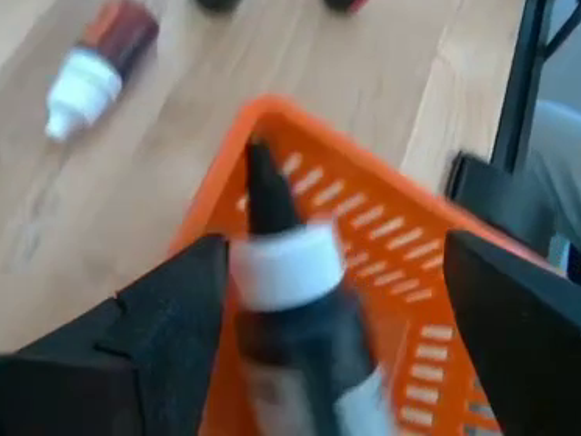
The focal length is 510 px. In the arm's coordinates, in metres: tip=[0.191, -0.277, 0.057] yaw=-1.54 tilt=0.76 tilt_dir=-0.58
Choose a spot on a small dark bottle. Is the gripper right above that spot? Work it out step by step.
Small dark bottle: at (298, 296)
Going straight down, the gripper lands at: (308, 252)
Offset right in the picture ~ -0.001 m
Offset up in the picture ~ -0.010 m
Picture right, in the arm's axes = (cos(yaw), sin(yaw)) = (cos(-1.54), sin(-1.54)) = (0.031, -1.000)
Picture up, in the arm's axes = (-sin(yaw), cos(yaw)) = (1.000, 0.031)
Move = offset right * picture right + offset up * picture up = -0.001 * (0.031, -1.000) + (-0.010) * (1.000, 0.031) = (-0.010, 0.001) m
Goal = tip + move = (0.191, -0.277) + (-0.010, 0.001) = (0.181, -0.276) m
Distance to move = sqrt((-0.010)**2 + 0.001**2) = 0.010 m
Lined up (within 0.02 m)? 0.010 < 0.02, so yes
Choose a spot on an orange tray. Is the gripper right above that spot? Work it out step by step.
Orange tray: at (383, 249)
Going straight down, the gripper lands at: (308, 252)
Offset right in the picture ~ 0.036 m
Offset up in the picture ~ 0.003 m
Picture right, in the arm's axes = (cos(yaw), sin(yaw)) = (cos(-1.54), sin(-1.54)) = (0.031, -1.000)
Picture up, in the arm's axes = (-sin(yaw), cos(yaw)) = (1.000, 0.031)
Move = offset right * picture right + offset up * picture up = 0.036 * (0.031, -1.000) + 0.003 * (1.000, 0.031) = (0.004, -0.036) m
Goal = tip + move = (0.191, -0.277) + (0.004, -0.036) = (0.195, -0.313) m
Distance to move = sqrt(0.004**2 + (-0.036)**2) = 0.036 m
Lined up (within 0.02 m)? 0.036 >= 0.02, so no
